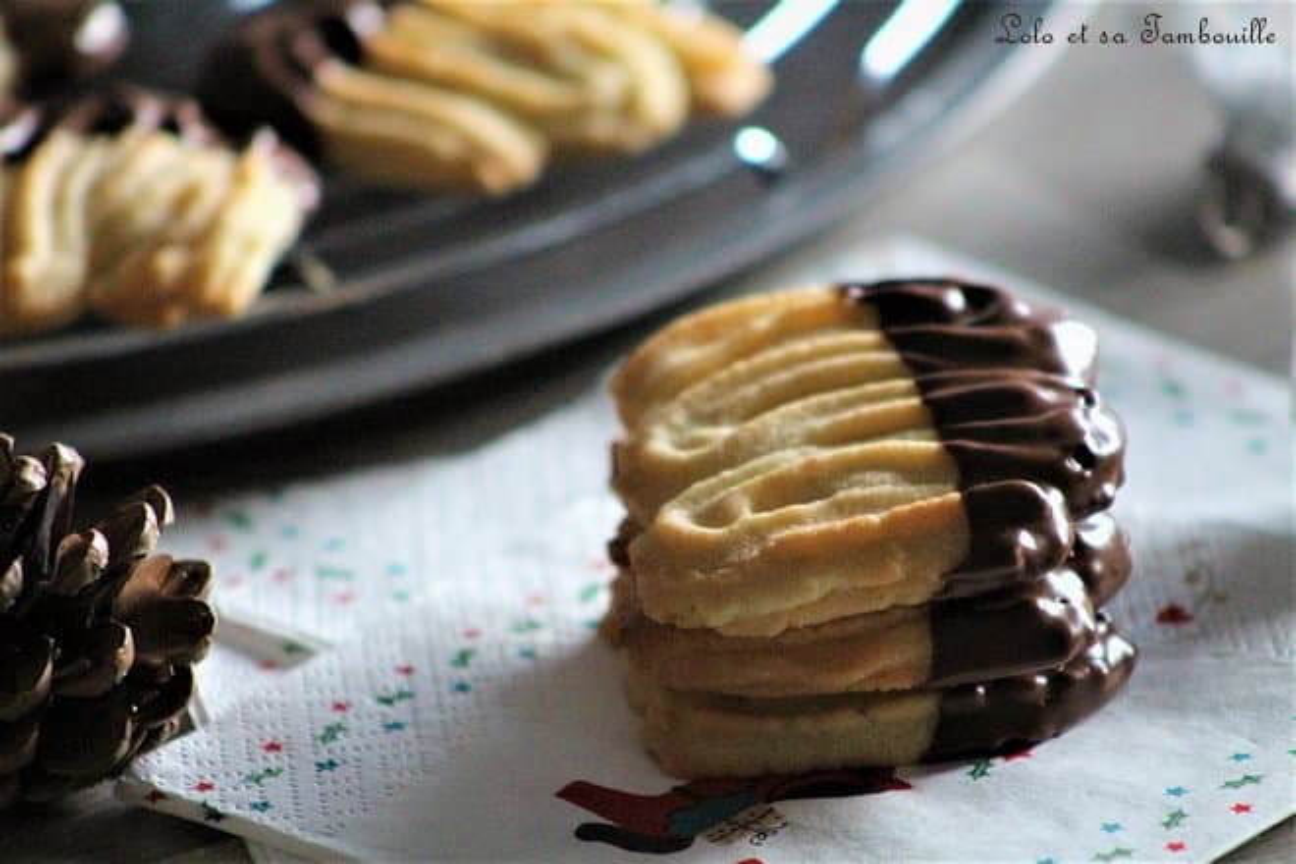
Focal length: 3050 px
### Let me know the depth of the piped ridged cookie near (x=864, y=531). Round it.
Somewhere near 34 cm.

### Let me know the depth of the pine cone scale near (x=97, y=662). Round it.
Somewhere near 34 cm.

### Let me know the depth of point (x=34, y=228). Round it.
Somewhere near 47 cm.

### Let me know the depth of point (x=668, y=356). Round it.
Somewhere near 39 cm.

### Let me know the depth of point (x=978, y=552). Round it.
Somewhere near 34 cm.

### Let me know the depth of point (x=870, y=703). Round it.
Somewhere near 35 cm.

